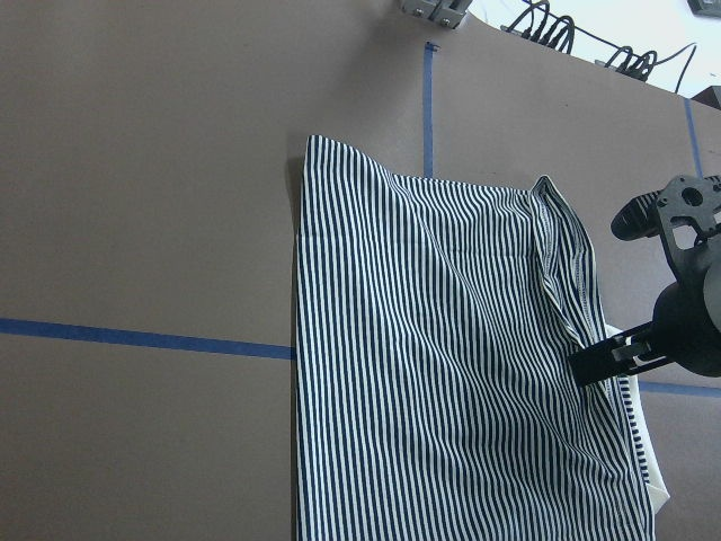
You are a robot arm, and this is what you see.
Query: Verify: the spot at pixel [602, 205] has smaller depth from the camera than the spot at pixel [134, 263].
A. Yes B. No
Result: B. No
